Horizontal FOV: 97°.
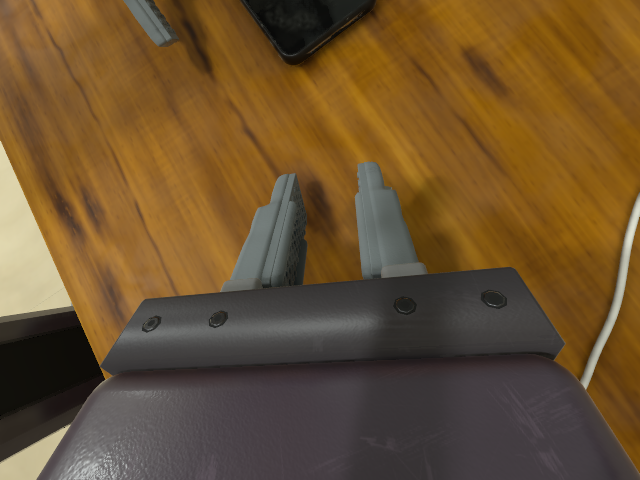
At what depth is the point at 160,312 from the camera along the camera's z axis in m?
0.07

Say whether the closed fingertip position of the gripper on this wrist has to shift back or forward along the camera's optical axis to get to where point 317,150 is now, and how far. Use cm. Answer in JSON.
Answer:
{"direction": "forward", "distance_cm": 4.1}

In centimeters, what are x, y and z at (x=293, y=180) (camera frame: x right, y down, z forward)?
(-1.3, -2.9, 13.8)

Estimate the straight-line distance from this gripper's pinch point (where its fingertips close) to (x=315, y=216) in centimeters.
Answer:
4.0

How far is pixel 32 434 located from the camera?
0.48 m

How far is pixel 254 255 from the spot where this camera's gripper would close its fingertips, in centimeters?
6.8

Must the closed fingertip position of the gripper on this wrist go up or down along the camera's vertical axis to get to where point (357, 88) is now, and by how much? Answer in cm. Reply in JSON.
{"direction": "up", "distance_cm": 7.7}

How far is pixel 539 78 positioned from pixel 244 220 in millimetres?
209

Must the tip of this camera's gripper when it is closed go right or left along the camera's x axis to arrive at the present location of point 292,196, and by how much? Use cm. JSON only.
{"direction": "left", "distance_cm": 1.8}

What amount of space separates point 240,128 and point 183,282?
11.7cm

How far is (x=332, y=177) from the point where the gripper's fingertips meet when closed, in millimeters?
41

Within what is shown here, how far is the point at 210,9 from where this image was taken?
0.701ft

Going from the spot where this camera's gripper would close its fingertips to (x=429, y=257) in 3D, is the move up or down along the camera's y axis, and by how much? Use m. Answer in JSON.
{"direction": "down", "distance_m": 0.037}

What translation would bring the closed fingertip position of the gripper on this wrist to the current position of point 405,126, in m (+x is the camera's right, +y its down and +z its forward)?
(0.050, -0.049, 0.034)

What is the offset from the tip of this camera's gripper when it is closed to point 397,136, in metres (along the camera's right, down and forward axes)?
(0.045, -0.042, 0.034)

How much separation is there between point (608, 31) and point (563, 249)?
13.6 centimetres

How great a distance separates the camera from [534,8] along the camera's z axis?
17.8cm

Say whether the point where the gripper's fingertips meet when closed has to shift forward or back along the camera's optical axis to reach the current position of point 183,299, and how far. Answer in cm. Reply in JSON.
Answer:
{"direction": "back", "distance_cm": 7.7}

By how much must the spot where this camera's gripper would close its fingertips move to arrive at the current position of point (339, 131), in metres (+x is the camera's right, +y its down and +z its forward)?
(0.008, -0.048, 0.040)

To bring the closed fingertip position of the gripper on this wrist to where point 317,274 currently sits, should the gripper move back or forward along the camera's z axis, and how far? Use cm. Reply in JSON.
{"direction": "forward", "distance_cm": 3.5}
